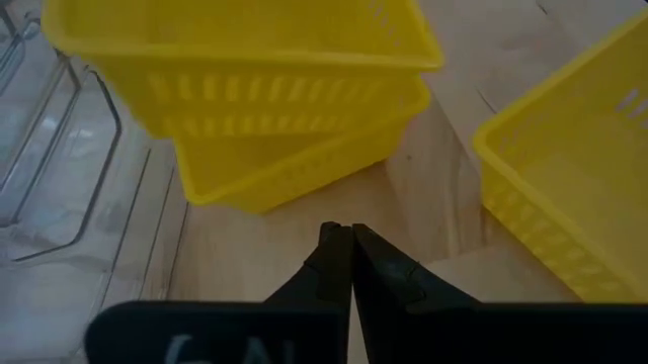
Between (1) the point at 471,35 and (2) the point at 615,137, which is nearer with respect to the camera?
(2) the point at 615,137

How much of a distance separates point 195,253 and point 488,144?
0.162 metres

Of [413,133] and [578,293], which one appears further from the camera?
[413,133]

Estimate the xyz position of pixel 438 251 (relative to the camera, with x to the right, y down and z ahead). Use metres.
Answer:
(0.058, 0.034, 0.168)

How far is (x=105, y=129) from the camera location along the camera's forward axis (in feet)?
0.793

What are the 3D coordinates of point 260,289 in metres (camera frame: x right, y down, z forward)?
(-0.035, 0.055, 0.173)

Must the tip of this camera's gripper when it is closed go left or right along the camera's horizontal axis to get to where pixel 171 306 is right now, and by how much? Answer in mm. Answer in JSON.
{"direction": "left", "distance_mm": 26}

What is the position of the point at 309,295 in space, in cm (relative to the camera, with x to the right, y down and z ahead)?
(-0.3, 2.1, 6.1)

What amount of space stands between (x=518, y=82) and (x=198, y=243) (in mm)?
220

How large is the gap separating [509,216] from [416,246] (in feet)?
0.152

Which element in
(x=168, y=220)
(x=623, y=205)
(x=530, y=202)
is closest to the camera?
(x=530, y=202)

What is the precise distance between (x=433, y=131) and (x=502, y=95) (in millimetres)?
51

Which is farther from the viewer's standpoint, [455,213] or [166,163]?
[166,163]

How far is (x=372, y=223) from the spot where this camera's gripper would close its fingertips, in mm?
71

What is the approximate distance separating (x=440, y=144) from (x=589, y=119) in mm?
84

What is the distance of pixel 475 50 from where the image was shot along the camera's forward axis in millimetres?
222

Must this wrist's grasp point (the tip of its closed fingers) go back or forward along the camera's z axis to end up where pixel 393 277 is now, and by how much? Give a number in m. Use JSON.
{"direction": "back", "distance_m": 0.040}

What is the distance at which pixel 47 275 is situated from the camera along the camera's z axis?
19.5 cm

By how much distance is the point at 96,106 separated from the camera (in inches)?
10.02

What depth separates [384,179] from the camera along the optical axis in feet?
0.623

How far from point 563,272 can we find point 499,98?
0.109m

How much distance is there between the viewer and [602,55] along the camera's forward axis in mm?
147

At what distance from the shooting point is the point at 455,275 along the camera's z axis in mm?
162

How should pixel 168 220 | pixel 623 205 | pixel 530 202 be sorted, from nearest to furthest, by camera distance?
pixel 530 202
pixel 623 205
pixel 168 220

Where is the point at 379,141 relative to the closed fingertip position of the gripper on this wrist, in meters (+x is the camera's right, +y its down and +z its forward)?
(0.017, -0.042, 0.059)

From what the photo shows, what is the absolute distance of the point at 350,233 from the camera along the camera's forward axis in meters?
0.099

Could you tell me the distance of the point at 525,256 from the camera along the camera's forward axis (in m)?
0.160
